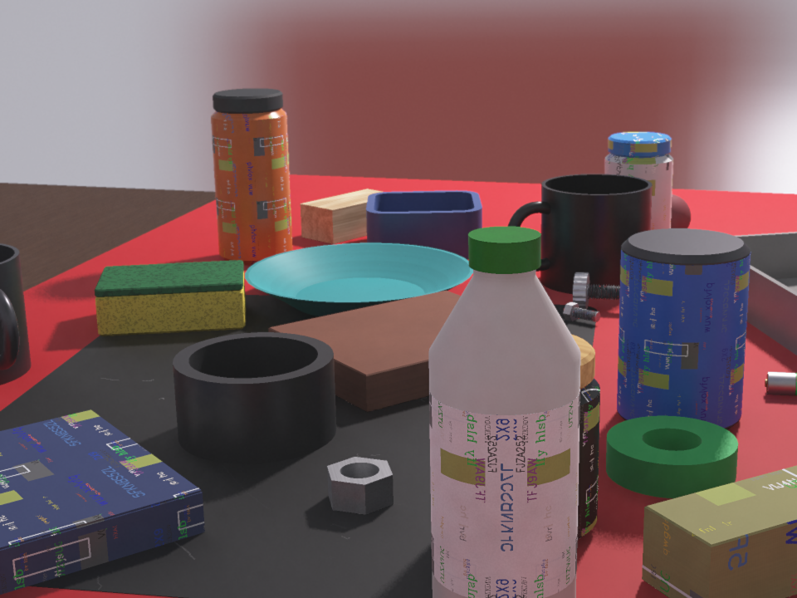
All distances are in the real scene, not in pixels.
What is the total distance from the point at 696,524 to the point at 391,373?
0.283 metres

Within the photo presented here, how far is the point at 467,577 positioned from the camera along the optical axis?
549 millimetres

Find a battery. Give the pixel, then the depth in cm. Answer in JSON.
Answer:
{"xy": [781, 384], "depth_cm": 81.2}

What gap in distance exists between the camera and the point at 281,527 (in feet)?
2.141

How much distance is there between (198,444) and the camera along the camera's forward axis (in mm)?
739

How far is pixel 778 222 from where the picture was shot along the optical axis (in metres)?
1.282

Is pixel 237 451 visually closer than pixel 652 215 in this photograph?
Yes

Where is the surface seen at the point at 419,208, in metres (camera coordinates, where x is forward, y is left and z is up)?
(1.247, -0.020, 0.087)

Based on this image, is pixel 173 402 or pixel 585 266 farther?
pixel 585 266

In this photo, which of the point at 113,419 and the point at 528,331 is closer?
the point at 528,331

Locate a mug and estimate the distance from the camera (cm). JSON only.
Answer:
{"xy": [587, 226], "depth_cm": 102.9}

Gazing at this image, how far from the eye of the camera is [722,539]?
0.550 m

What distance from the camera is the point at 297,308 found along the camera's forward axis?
1.009 metres

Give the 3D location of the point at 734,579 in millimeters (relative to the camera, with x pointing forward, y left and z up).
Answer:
(556, -144, -120)

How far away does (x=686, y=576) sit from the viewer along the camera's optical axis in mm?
563

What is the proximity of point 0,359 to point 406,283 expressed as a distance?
358 mm

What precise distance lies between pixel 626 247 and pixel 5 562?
383 mm

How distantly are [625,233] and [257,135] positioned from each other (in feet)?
1.080

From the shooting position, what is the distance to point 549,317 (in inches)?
20.92
